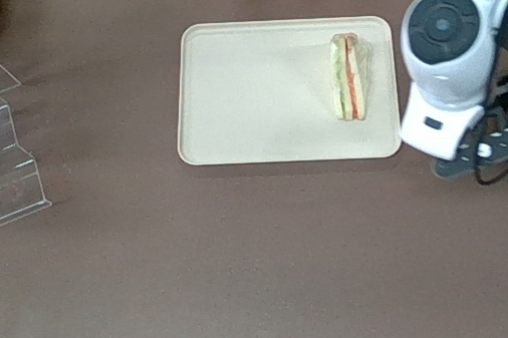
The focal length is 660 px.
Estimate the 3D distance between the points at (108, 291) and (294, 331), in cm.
29.5
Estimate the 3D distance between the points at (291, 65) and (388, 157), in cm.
23.4
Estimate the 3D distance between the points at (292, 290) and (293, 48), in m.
0.414
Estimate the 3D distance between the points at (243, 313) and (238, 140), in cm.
27.7
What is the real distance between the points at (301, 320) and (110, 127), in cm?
45.3
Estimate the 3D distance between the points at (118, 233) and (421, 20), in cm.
68.3
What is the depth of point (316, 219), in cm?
106.1
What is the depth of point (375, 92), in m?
1.139
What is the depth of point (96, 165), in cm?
111.5
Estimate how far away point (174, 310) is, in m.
1.016
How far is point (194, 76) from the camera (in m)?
1.166
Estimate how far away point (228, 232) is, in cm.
106.1
